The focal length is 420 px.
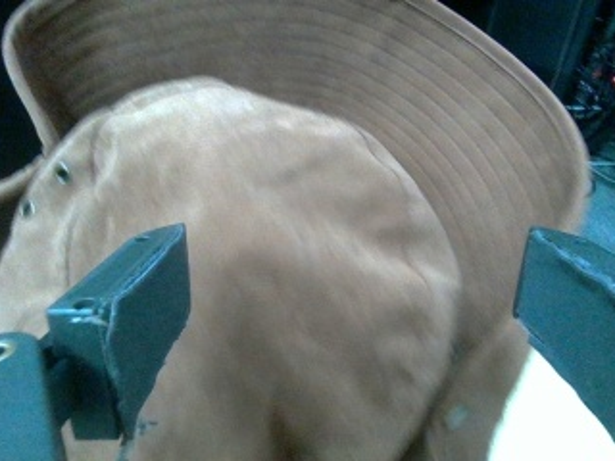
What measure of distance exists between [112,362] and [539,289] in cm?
8.3

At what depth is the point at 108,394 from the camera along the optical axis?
0.224 ft

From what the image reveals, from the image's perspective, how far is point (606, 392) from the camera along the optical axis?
0.071m

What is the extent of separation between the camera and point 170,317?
89 mm

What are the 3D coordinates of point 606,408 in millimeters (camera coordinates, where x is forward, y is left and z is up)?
(72, -52, -31)

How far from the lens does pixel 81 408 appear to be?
0.227 ft

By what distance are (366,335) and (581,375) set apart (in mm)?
93

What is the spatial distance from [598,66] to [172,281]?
2.030 m

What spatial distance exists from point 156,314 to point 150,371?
0.011m

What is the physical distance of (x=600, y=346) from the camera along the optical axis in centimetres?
7.2

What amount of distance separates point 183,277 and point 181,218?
3.23 inches

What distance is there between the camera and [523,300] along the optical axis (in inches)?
3.65

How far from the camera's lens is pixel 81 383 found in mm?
68

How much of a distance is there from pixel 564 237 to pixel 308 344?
4.04 inches

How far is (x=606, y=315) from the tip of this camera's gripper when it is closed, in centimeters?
5.9

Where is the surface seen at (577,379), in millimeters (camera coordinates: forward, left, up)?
(78, -51, -28)

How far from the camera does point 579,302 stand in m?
0.077

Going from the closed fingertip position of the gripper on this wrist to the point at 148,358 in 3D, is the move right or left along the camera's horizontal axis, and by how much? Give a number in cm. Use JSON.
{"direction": "left", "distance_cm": 4.0}

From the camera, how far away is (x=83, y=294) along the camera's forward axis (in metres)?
0.069

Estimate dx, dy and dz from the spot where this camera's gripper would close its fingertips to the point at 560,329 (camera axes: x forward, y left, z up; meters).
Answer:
(-0.030, -0.040, -0.013)

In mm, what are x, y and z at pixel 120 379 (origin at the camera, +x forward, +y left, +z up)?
(69, 31, -25)
